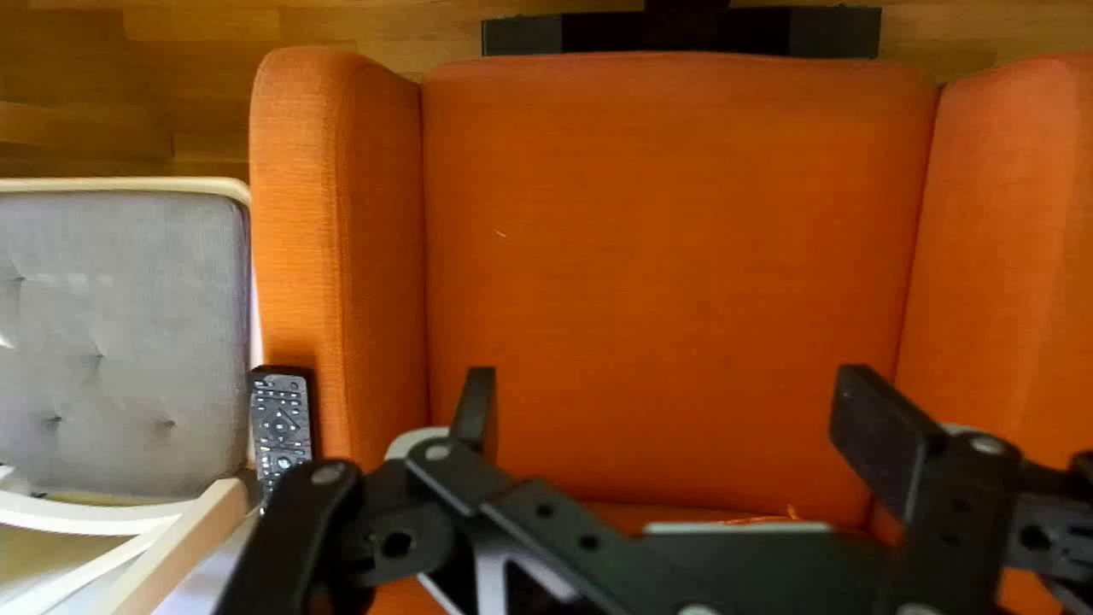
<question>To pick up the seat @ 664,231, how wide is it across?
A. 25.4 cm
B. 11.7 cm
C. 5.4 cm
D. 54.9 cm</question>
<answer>D</answer>
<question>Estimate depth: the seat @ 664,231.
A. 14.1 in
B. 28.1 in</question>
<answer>B</answer>
